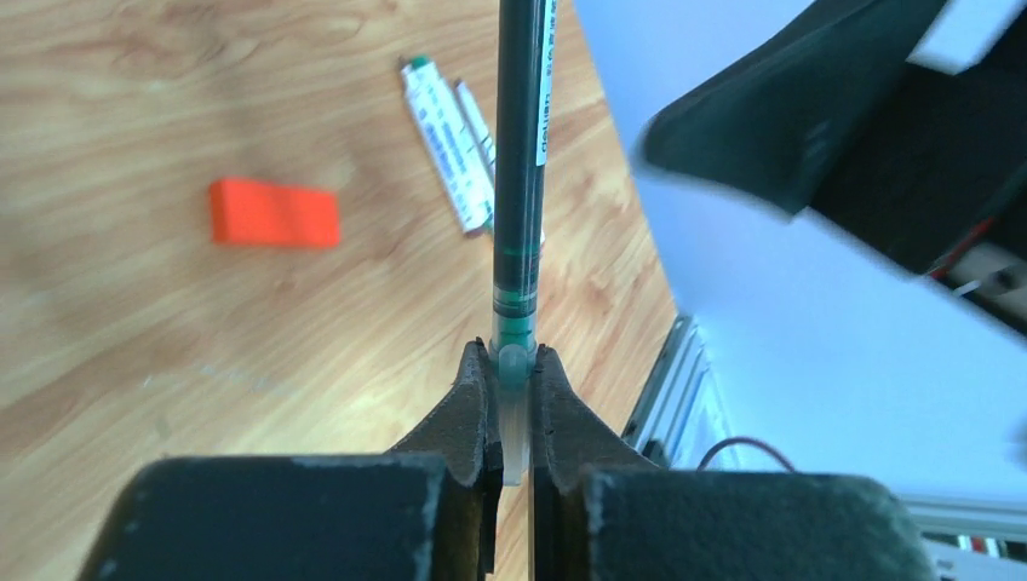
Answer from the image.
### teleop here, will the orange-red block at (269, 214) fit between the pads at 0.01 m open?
no

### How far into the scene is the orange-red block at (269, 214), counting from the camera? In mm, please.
The orange-red block at (269, 214) sits about 212 mm away.

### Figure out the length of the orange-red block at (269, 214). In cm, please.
It comes to about 5.1 cm.

